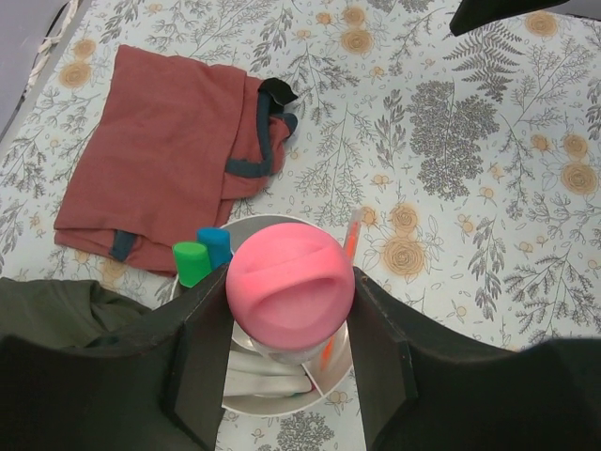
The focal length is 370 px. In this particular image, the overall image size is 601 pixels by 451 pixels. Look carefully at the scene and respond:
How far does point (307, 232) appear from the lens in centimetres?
12.6

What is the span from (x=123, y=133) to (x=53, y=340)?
213 mm

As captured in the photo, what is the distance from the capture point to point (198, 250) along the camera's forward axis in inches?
10.34

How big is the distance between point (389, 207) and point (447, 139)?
11.0 cm

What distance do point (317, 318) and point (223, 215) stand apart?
0.284 m

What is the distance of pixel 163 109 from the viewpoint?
0.396m

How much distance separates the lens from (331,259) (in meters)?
0.119

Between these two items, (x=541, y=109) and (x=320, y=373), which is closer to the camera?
(x=320, y=373)

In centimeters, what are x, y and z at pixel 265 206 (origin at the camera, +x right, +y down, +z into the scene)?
(-3.0, -2.4, 39.9)

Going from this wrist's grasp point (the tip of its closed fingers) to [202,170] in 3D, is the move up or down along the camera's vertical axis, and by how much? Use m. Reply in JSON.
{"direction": "up", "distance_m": 0.079}

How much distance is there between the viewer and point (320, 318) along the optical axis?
0.119 m

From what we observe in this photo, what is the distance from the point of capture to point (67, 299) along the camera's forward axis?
0.338 m

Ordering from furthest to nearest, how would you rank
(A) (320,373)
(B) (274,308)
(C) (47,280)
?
(C) (47,280)
(A) (320,373)
(B) (274,308)

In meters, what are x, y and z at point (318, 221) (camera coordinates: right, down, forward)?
(0.027, -0.008, 0.393)

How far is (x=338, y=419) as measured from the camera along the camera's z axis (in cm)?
33.6

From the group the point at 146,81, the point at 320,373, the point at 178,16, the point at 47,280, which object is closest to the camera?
the point at 320,373

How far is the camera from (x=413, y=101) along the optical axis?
435 millimetres

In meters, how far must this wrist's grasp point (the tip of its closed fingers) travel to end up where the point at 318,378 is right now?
0.158

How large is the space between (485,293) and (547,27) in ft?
1.178

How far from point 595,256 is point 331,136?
0.996 ft

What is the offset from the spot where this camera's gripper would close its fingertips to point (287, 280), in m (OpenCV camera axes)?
(0.000, -0.002, -0.037)

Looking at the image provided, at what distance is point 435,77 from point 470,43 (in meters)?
0.072

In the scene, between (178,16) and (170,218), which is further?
(178,16)

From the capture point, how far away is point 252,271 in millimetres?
119

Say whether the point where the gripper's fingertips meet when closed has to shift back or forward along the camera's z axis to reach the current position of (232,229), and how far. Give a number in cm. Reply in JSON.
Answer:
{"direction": "forward", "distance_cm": 14.6}

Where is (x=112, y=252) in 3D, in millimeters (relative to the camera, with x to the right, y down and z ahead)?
(-171, 22, 346)

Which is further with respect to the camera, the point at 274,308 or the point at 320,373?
the point at 320,373
